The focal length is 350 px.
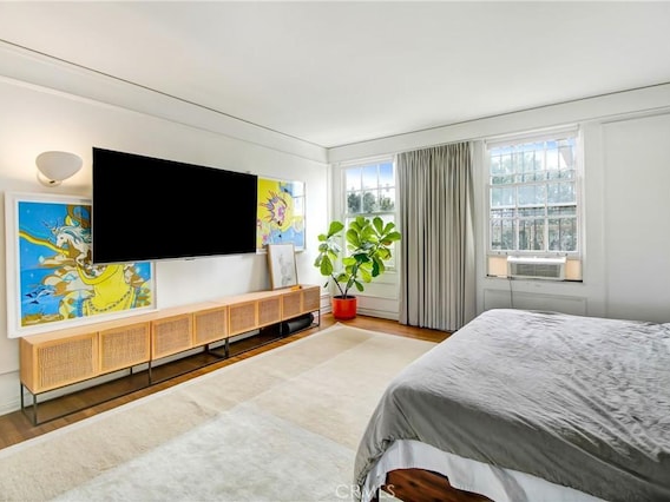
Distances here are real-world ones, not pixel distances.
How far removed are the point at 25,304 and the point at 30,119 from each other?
1.44m

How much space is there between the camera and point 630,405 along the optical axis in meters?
1.45

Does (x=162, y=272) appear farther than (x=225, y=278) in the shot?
No

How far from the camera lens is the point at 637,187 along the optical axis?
3.57m

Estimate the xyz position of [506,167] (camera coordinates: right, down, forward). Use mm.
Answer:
(2194, -1063, 4422)

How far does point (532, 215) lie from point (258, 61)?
3.52 metres

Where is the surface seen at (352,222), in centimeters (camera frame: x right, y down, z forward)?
(27, -46, 553)

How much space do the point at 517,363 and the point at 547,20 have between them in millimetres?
2282

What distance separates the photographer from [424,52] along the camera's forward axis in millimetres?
2757

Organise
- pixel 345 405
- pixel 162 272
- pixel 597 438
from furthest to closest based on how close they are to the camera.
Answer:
pixel 162 272, pixel 345 405, pixel 597 438

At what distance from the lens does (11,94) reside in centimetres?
264

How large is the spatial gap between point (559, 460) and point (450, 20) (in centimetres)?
257

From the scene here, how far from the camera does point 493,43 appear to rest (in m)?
2.63

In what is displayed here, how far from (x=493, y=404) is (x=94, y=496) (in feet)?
6.43

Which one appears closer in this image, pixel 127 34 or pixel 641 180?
pixel 127 34

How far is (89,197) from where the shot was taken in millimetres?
2976

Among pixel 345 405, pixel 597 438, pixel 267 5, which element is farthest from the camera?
pixel 345 405

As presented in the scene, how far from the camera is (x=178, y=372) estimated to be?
3339 mm

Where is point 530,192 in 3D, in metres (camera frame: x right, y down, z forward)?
(2.40, -0.72, 4.26)

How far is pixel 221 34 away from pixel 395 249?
376 centimetres

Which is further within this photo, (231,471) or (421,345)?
(421,345)

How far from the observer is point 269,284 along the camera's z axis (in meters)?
4.75

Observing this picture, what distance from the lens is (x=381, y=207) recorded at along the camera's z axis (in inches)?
217
